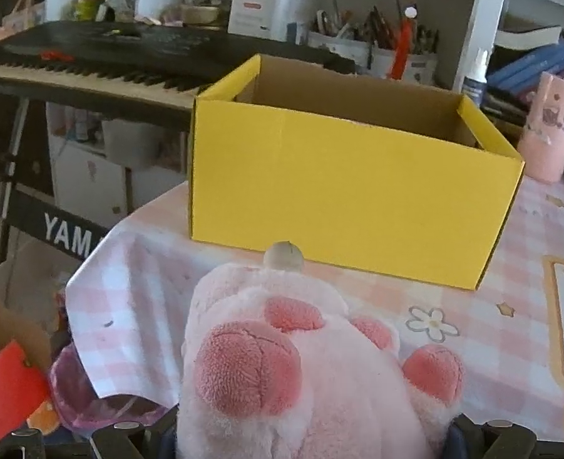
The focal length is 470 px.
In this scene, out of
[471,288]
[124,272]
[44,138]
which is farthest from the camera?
[44,138]

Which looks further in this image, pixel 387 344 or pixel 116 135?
pixel 116 135

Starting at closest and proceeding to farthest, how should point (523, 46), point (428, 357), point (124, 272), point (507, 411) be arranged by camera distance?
point (428, 357) → point (507, 411) → point (124, 272) → point (523, 46)

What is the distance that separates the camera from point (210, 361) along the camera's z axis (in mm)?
85

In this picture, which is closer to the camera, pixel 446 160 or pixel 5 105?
pixel 446 160

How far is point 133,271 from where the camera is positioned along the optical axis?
0.395m

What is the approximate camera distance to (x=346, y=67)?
0.832 meters

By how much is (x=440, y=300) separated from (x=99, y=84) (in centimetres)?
66.9

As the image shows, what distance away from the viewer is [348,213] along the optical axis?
33.8 centimetres

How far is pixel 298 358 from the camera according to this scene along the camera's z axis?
0.091 metres

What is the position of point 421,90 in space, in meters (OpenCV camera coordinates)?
(0.148, -0.154, 0.479)

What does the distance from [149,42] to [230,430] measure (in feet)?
3.098

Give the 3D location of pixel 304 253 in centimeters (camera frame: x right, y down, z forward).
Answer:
(1.7, 1.8, 36.0)

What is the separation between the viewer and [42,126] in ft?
5.310

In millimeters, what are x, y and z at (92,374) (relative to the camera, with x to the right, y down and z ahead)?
(-211, 153, 469)

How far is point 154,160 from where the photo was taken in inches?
47.52

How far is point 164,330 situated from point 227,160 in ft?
0.581

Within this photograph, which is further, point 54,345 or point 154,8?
point 154,8

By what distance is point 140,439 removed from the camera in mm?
94

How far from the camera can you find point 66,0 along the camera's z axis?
47.11 inches

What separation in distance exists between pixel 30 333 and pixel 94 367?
431 mm

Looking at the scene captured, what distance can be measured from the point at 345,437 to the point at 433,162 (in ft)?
0.828

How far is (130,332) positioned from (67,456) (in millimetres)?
374
